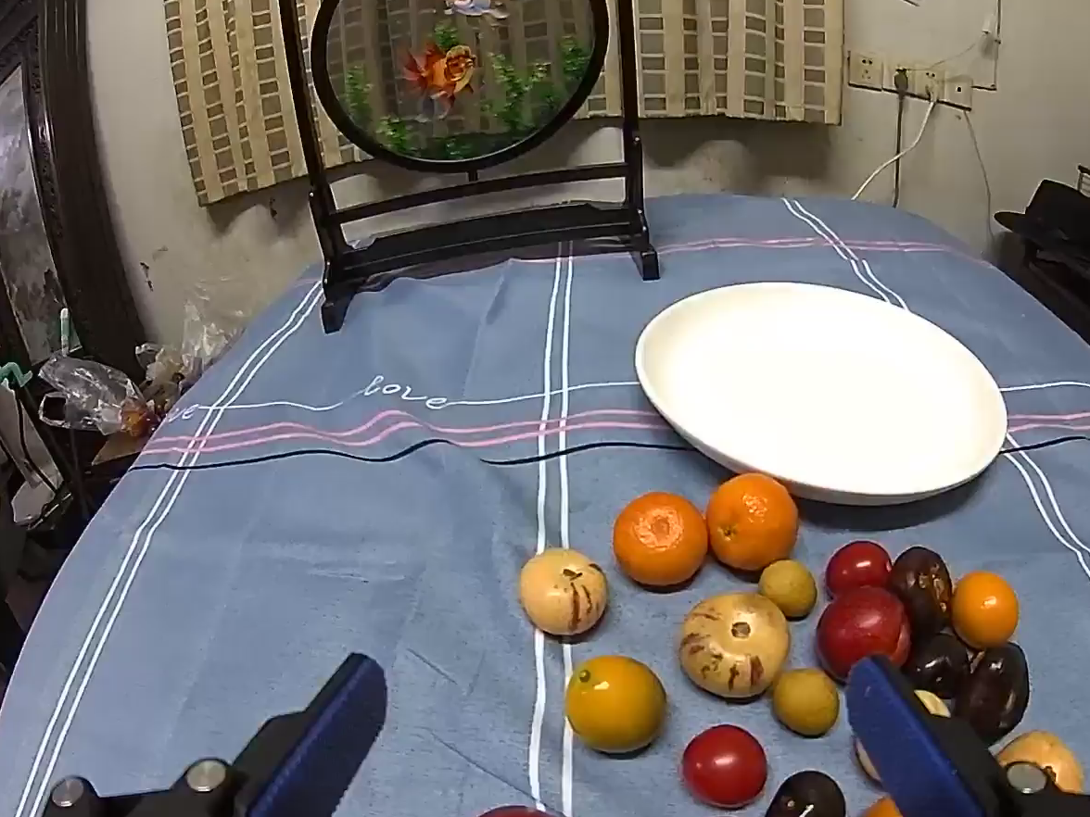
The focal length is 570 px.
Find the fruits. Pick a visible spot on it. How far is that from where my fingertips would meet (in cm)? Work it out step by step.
Where the fingertips would meet: at (612, 642), depth ~ 13.1 cm
Fruits: at (735, 648), depth ~ 21.3 cm
Ahead = object depth - fingertip depth = 21.3 - 13.1 = 8.2 cm
Right of the fingertips ~ 4.8 cm
Down from the fingertips ~ 2.5 cm
Straight-line distance = sqrt(ahead**2 + right**2 + down**2) = sqrt(8.2**2 + 4.8**2 + 2.5**2) = 9.8 cm
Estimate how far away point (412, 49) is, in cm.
41.2
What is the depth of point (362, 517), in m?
0.314
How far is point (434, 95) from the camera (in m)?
0.453
